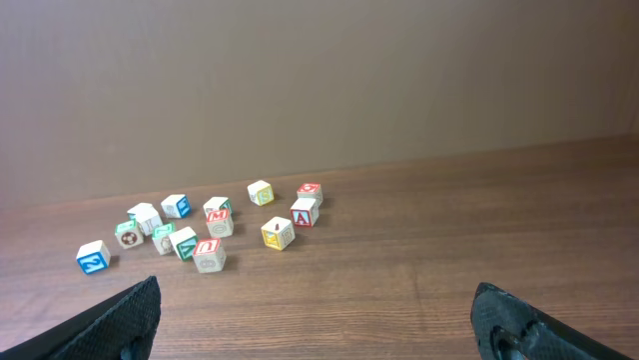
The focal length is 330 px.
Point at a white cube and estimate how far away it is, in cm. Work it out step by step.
Position in the image: (218, 219)
Opposite edges: (217, 211), (222, 236)
Span in the image = √((222 - 217)² + (236 - 211)²) = 25 px
Real span ≈ 3.8 cm
Distance from the camera = focal length · real span / span in the image = 330 · 3.8 / 25 = 50.2 cm
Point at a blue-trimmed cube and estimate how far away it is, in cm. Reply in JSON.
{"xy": [92, 258], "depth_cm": 43.8}
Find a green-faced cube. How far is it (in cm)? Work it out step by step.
Position in the image: (183, 238)
Opposite edges: (180, 230), (191, 256)
Span in the image = √((191 - 180)² + (256 - 230)²) = 28 px
Real span ≈ 3.8 cm
Distance from the camera = focal length · real span / span in the image = 330 · 3.8 / 28 = 44.8 cm
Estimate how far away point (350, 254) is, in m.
0.397
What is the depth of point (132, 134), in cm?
62.4
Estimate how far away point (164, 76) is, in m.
0.572
